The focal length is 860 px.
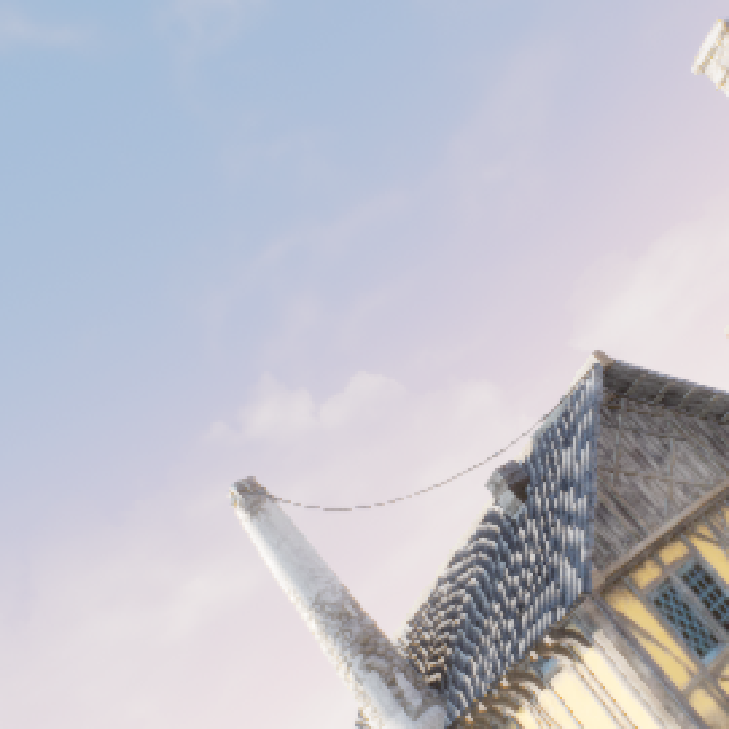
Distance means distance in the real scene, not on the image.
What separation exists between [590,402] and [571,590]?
137 inches

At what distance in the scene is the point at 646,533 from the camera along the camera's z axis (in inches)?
499

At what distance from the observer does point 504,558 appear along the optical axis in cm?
1501

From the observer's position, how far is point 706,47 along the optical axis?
824 inches

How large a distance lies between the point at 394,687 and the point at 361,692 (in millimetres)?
625

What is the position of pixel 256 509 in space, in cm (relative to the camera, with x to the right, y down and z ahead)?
(-194, 289, 1735)

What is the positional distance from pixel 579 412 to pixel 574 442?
0.65 metres

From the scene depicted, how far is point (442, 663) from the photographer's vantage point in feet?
53.6

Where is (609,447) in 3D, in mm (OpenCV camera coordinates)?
(4093, 1392, 13693)

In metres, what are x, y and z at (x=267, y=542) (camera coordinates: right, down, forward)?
(-1.71, 3.47, 17.02)

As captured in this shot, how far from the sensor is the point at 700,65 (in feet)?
69.6

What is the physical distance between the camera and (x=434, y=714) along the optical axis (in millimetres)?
14843

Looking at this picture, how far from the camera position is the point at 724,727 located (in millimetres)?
11057

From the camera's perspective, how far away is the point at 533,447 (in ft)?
51.5

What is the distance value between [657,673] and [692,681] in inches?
23.2

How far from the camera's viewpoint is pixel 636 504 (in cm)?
1303
